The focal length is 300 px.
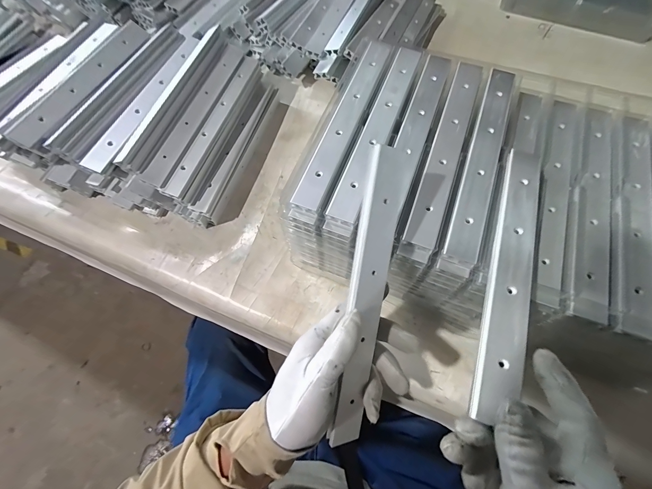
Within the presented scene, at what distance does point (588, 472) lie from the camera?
17.8 cm

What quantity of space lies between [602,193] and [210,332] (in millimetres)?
609

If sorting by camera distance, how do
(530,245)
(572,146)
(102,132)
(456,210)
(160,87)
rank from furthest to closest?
1. (160,87)
2. (102,132)
3. (572,146)
4. (456,210)
5. (530,245)

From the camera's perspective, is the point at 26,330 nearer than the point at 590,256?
No

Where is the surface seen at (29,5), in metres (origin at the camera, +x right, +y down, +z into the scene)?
(-0.535, -0.432, 0.537)

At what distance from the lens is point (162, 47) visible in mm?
419

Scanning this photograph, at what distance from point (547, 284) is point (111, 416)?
1.159 m

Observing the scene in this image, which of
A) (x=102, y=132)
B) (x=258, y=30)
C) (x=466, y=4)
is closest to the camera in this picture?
(x=102, y=132)

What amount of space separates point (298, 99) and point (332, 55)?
0.091 metres

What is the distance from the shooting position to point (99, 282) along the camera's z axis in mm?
1036

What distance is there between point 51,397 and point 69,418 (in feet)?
0.296

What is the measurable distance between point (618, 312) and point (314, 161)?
0.307 metres

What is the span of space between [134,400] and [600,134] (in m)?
1.236

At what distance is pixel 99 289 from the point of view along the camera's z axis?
102.6cm

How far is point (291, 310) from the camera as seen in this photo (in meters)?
0.384

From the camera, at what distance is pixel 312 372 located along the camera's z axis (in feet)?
0.740

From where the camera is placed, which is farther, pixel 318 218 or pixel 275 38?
pixel 275 38

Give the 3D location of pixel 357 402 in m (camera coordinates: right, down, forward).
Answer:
(0.029, 0.143, 0.270)

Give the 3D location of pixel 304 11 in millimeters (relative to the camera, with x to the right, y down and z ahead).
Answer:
(-37, -397, 508)

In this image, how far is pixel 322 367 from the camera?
0.224 m

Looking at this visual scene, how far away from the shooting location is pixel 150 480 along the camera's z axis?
0.257m

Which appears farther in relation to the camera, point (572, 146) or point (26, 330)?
point (26, 330)

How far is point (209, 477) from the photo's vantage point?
0.796 feet
